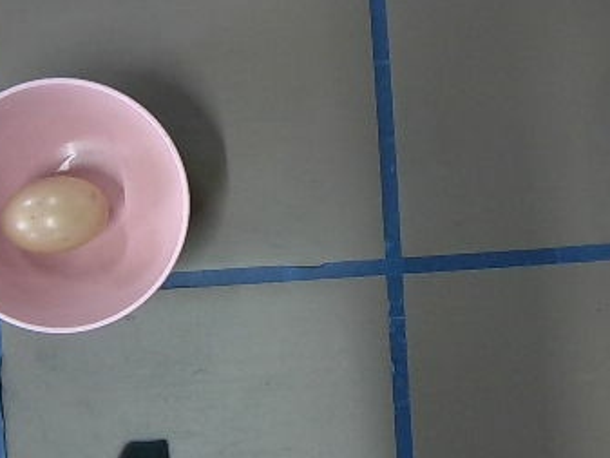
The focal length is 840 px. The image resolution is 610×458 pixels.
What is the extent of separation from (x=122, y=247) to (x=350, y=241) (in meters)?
0.133

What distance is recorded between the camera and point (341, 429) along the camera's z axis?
0.510m

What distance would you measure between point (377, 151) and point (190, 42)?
12.8 centimetres

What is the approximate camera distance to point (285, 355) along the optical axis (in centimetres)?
50.7

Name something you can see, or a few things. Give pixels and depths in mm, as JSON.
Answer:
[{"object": "egg", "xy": [57, 212], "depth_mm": 478}]

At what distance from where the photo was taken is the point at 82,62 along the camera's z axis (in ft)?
1.631

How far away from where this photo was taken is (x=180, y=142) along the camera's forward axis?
0.498 metres

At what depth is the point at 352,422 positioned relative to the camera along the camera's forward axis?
50.9 centimetres

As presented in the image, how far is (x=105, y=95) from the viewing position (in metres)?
0.448

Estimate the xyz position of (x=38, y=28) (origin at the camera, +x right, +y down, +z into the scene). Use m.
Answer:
(-0.157, -0.119, 0.496)

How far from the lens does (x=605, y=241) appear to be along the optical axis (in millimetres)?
491

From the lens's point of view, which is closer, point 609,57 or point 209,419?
point 609,57

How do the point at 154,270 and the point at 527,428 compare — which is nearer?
the point at 154,270

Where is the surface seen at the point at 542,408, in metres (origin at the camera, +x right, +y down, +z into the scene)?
(0.141, 0.106, 0.502)

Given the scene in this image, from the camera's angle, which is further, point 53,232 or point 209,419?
point 209,419

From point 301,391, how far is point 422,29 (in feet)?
0.743

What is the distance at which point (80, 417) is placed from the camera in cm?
51.8
